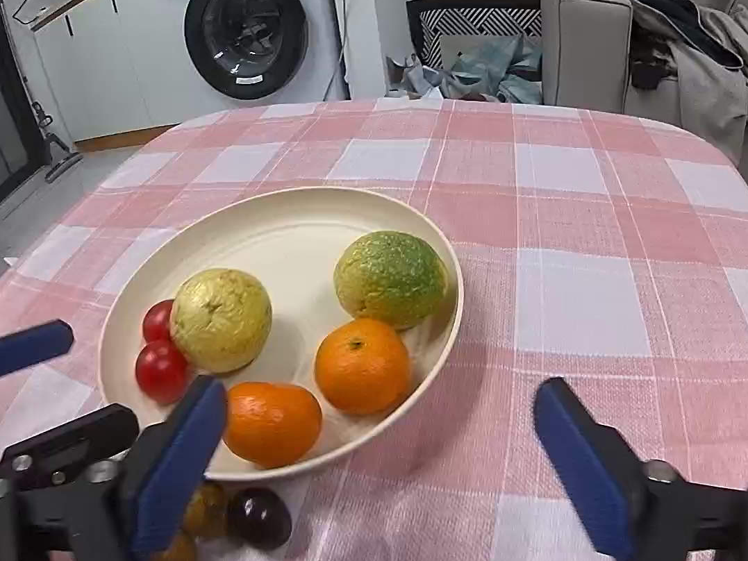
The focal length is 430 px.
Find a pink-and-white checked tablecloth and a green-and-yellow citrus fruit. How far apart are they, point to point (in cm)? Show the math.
Pink-and-white checked tablecloth: at (605, 291), depth ~ 21.6 cm
Green-and-yellow citrus fruit: at (391, 280), depth ~ 18.3 cm
Difference in the image plane ~ 12.2 cm
Depth difference = 21.6 - 18.3 = 3.3 cm
Total distance = sqrt(difference in the image plane**2 + depth difference**2) = sqrt(12.2**2 + 3.3**2) = 12.6 cm
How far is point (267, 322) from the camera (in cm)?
19.5
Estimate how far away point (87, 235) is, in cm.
33.9
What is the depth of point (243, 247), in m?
0.275
